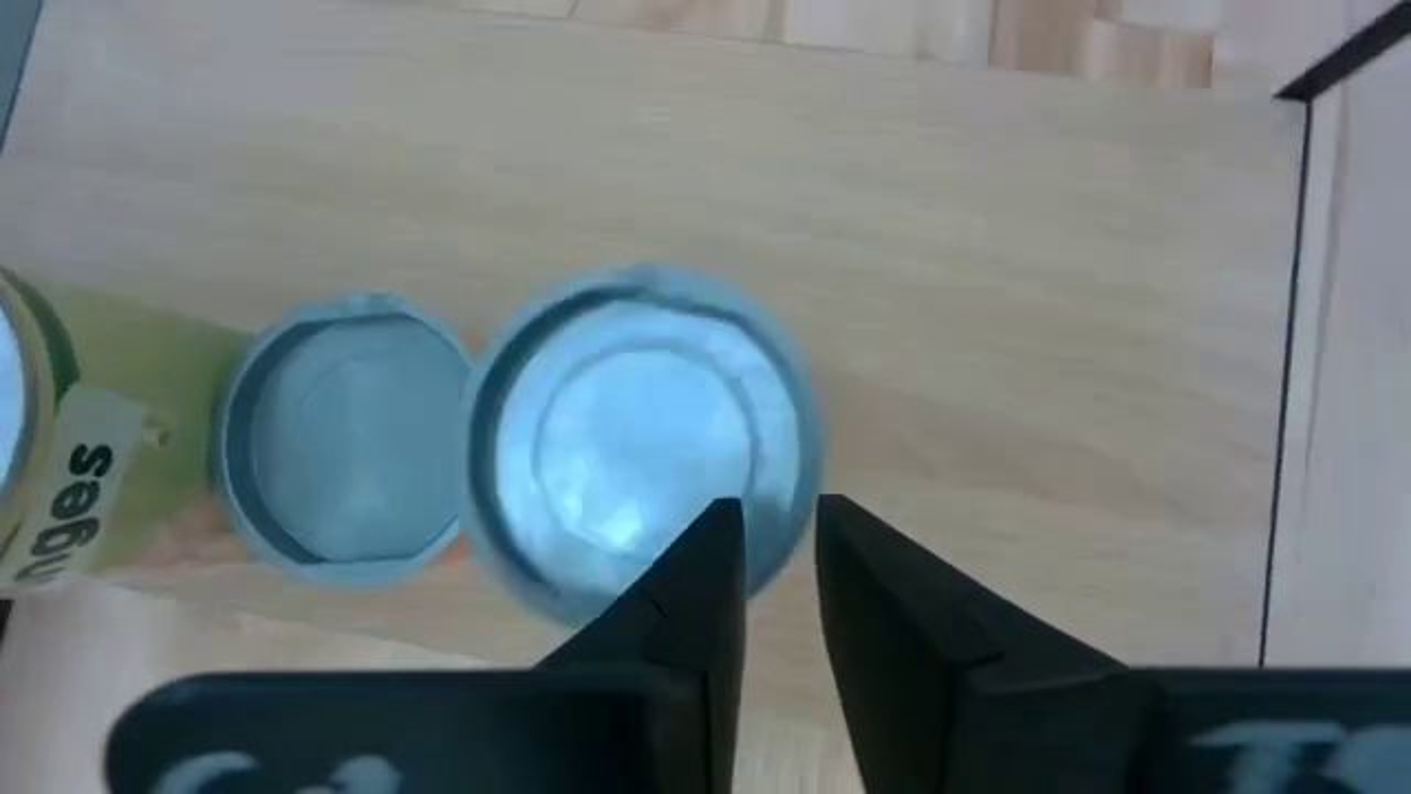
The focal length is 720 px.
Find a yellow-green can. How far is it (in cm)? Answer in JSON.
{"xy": [115, 367], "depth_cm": 13.7}
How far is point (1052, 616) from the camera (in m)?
0.19
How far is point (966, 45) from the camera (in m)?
0.26
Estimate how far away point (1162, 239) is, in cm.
20.0
